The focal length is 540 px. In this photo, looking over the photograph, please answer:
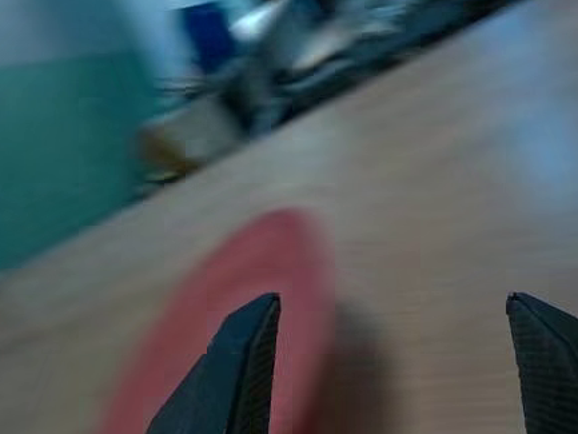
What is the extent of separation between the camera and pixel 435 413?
0.209 metres

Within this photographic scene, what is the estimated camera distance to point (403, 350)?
24.8 cm

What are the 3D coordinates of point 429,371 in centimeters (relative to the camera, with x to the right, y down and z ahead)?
(6.0, 6.7, 22.8)

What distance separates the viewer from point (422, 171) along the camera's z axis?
1.217 feet

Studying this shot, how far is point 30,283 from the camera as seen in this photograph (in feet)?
2.689

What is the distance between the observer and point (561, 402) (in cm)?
7.7

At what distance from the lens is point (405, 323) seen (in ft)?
0.856

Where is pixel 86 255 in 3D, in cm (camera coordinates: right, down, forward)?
(-27.1, 5.4, 75.6)

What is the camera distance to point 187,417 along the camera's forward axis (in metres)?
0.072

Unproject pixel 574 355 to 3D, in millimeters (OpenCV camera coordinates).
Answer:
(42, 21, 76)

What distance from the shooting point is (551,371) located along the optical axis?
0.082 metres

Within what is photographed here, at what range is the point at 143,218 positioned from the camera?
28.74 inches
